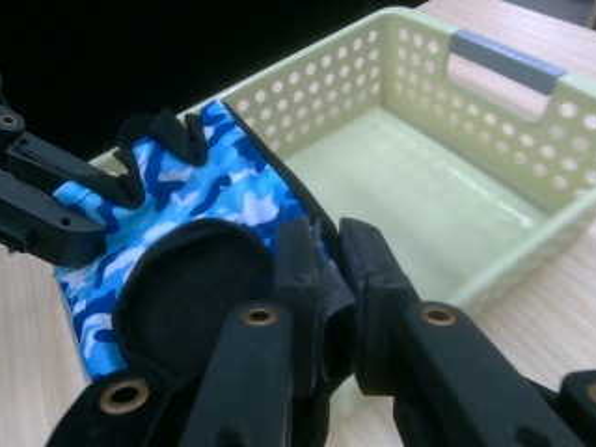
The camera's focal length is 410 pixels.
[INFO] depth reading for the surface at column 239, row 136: 0.112 m
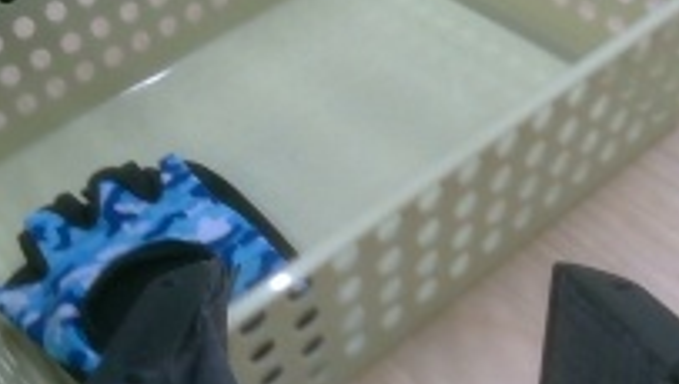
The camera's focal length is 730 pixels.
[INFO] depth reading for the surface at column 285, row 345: 0.191 m
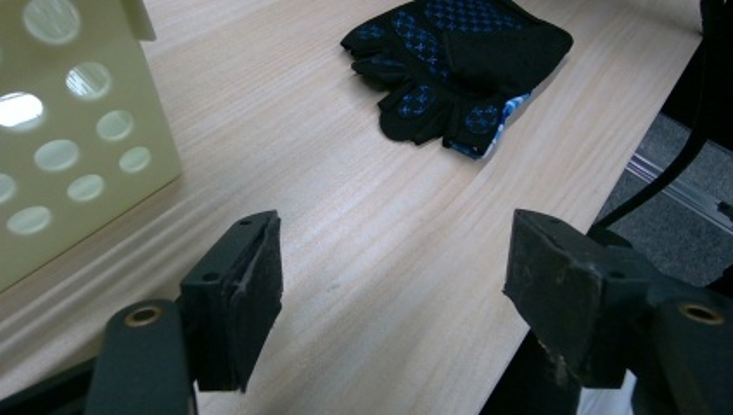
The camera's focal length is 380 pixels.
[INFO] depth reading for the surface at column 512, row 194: 0.157 m
